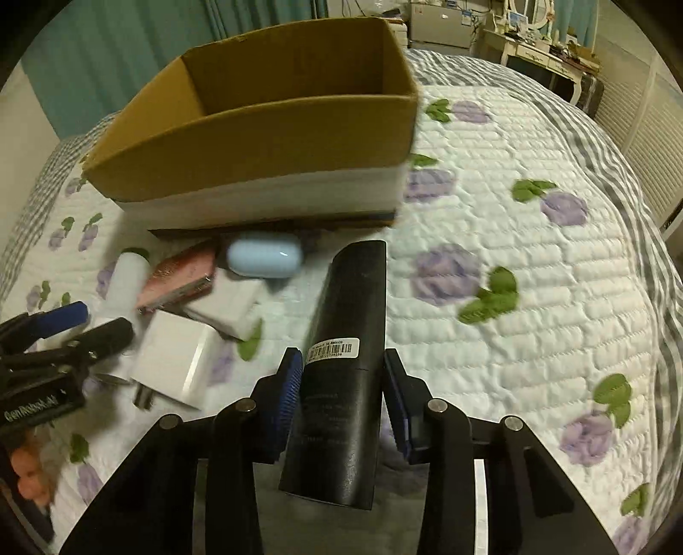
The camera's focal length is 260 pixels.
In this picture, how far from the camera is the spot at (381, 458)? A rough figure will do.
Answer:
0.10 m
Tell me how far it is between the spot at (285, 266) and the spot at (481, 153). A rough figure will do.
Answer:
0.20 m
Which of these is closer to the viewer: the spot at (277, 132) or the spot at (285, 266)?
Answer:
The spot at (277, 132)
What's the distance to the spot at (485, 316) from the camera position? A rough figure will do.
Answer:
0.14 m
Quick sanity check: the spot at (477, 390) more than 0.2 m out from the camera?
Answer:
No
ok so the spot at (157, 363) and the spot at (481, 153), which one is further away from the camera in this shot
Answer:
The spot at (481, 153)
